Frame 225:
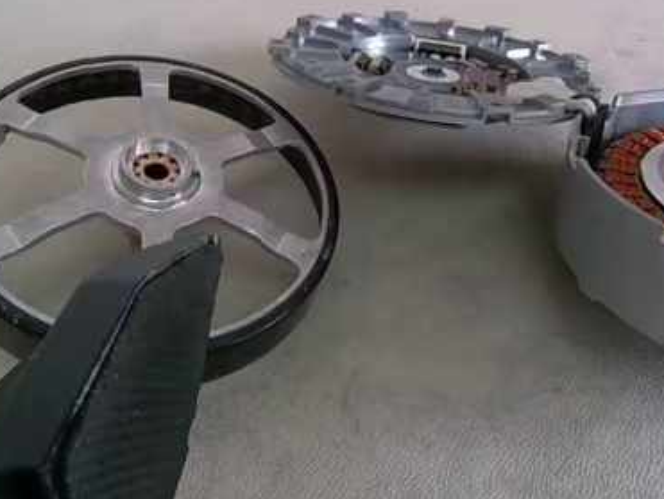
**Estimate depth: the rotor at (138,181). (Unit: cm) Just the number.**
15.1

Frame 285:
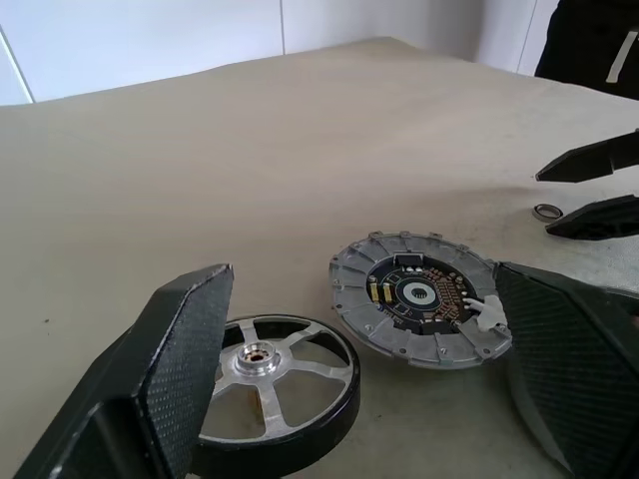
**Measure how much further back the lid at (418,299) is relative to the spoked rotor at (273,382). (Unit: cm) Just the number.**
2.9

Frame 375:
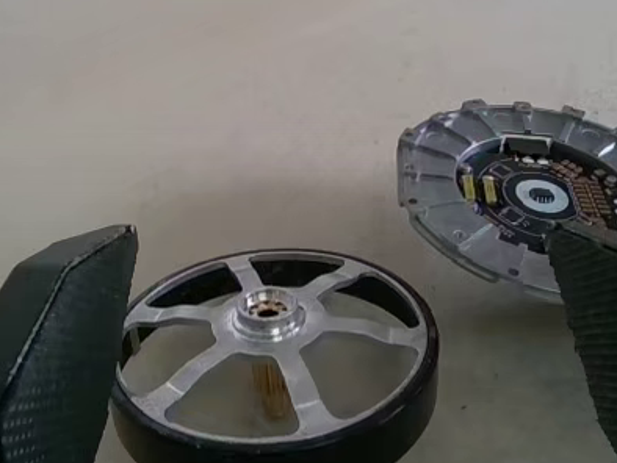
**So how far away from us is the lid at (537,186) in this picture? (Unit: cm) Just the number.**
19.0

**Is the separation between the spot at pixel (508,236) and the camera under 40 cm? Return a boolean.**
True

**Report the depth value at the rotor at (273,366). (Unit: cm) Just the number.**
14.6

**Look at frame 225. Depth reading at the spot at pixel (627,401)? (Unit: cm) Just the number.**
14.5

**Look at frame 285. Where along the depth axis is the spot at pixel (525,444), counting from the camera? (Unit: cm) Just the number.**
16.3

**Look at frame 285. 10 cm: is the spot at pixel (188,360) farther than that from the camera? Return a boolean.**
False

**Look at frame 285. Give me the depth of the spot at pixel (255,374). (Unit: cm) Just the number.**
16.4

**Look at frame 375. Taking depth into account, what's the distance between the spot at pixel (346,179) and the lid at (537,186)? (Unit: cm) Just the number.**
7.3

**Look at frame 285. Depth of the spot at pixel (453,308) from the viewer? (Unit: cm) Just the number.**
18.6

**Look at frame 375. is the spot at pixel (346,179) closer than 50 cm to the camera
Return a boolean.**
True

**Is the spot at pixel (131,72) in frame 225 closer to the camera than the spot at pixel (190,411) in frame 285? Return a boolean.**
False

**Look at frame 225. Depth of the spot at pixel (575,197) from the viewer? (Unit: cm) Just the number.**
15.3

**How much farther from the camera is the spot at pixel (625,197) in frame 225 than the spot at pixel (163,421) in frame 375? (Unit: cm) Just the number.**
2.1

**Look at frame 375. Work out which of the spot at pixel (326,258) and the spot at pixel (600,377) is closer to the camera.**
spot at pixel (600,377)

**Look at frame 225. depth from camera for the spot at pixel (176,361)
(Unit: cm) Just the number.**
8.7

